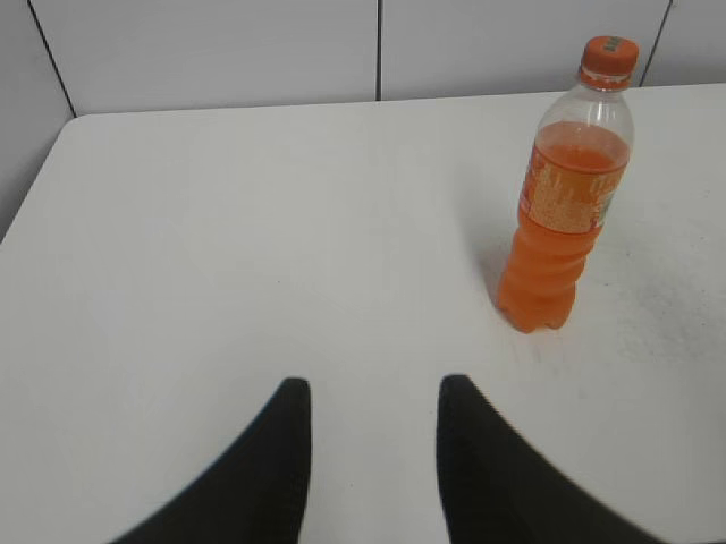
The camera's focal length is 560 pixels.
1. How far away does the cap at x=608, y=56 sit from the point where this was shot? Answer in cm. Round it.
32 centimeters.
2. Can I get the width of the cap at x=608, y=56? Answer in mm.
29 millimeters.
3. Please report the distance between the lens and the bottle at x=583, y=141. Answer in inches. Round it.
14 inches.
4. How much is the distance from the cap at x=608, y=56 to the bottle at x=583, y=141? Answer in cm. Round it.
5 centimeters.
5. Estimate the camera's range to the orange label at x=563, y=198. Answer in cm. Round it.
37 centimeters.
